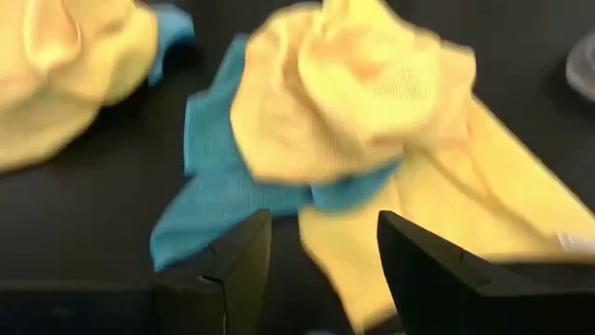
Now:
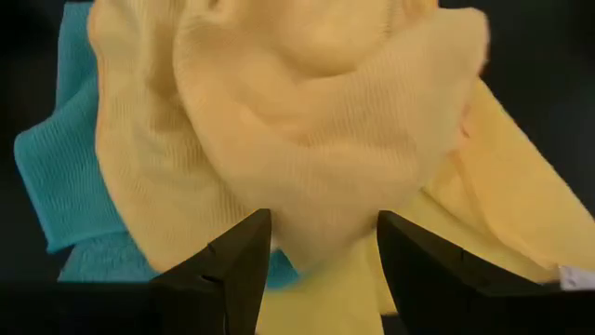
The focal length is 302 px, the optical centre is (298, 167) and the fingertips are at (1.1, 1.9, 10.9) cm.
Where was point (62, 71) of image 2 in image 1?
[221, 71]
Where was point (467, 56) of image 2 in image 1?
[460, 74]
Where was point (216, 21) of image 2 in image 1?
[324, 41]
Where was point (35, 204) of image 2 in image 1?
[185, 140]
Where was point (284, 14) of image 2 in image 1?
[357, 43]
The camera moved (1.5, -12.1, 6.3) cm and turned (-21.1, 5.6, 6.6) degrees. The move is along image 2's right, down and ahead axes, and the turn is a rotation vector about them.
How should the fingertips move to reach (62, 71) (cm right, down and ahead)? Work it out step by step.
Same point in image 1: (221, 71)
Lens distortion: small
With the camera's turn undone = (221, 71) rotated by (21.1, -5.6, -6.6) degrees = (146, -67)
Parallax in y = -67 − 71 = -138 px
Pixels from centre = -67 − 167 = -234 px
Depth = (focal length × move down − pixels from centre × move ahead) / parallax = (302 × (-12.1) − (-234) × 6.3) / (-138) = (-3654.2 − (-1474.2)) / (-138) = -2180 / (-138) = 15.8 cm
Right of the camera ≈ -12.5 cm
Down from the camera ≈ -5.1 cm
Offset = (right, down, depth) − fingertips = (-12.5, -5.1, 15.8) − (1.1, 1.9, 10.9) = (-13.6, -7.0, 4.9) cm
Between the fingers? no
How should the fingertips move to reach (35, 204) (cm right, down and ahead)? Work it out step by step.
Same point in image 1: (185, 140)
Lens distortion: small
With the camera's turn undone = (185, 140) rotated by (21.1, -5.6, -6.6) degrees = (126, 32)
Parallax in y = 32 − 204 = -172 px
Pixels from centre = 32 − 167 = -135 px
Depth = (focal length × move down − pixels from centre × move ahead) / parallax = (302 × (-12.1) − (-135) × 6.3) / (-172) = (-3654.2 − (-850.5)) / (-172) = -2803.7 / (-172) = 16.3 cm
Right of the camera ≈ -14.4 cm
Down from the camera ≈ 2.0 cm
Offset = (right, down, depth) − fingertips = (-14.4, 2.0, 16.3) − (1.1, 1.9, 10.9) = (-15.5, 0.1, 5.4) cm
Between the fingers? no
